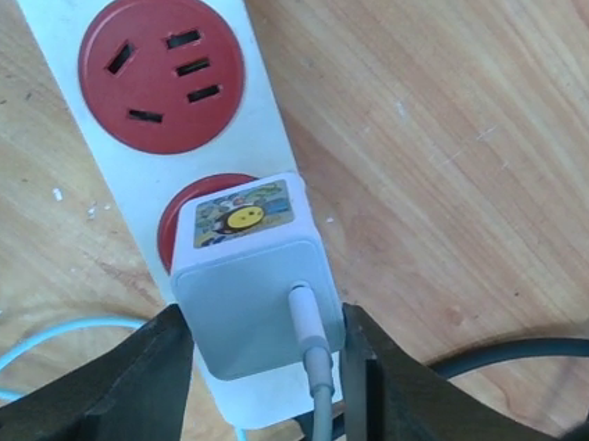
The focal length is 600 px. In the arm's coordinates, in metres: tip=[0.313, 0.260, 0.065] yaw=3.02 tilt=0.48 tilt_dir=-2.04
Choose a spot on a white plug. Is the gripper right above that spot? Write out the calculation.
White plug: pixel (249, 279)
Spot straight below the gripper: (263, 319)
Error right in the picture ≈ -0.006 m
Error up in the picture ≈ 0.021 m
Picture right, in the arm's axes = (cos(yaw), sin(yaw)) = (cos(3.02), sin(3.02)) = (-0.993, 0.121)
Picture up, in the arm's axes = (-sin(yaw), cos(yaw)) = (-0.121, -0.993)
Move = error right × picture right + error up × picture up = -0.006 × (-0.993, 0.121) + 0.021 × (-0.121, -0.993) = (0.003, -0.022) m
Target = tip + move = (0.313, 0.260) + (0.003, -0.022) = (0.316, 0.238) m
Distance to move = √(0.003² + (-0.022)²) = 0.022 m
Lined up (within 0.02 m)? 0.022 ≥ 0.02, so no
